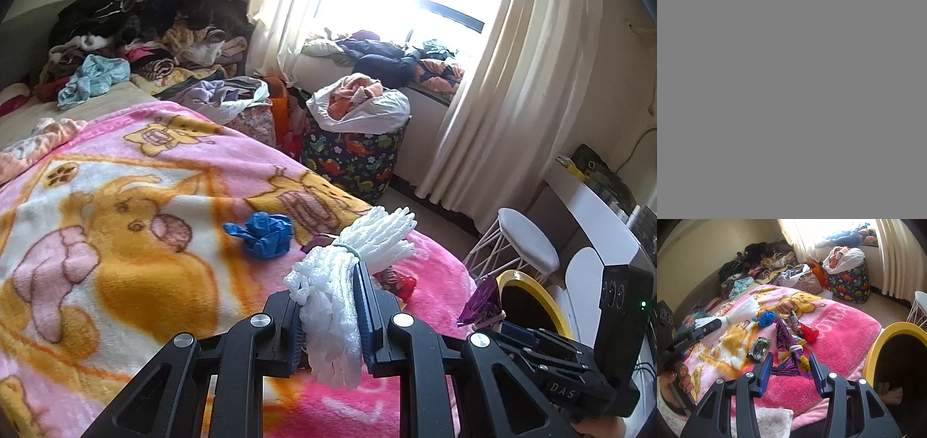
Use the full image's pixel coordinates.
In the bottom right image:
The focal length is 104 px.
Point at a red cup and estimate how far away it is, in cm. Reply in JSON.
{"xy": [808, 333], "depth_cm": 22.7}
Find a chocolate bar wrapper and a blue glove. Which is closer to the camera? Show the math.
Chocolate bar wrapper: at (794, 323), depth ~ 24.1 cm
Blue glove: at (766, 319), depth ~ 33.3 cm
Comparison: 24.1 < 33.3
Closer: chocolate bar wrapper
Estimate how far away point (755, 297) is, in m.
0.646
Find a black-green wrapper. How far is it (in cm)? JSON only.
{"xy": [759, 347], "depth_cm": 25.8}
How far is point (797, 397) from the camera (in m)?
0.157
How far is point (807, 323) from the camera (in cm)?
29.3
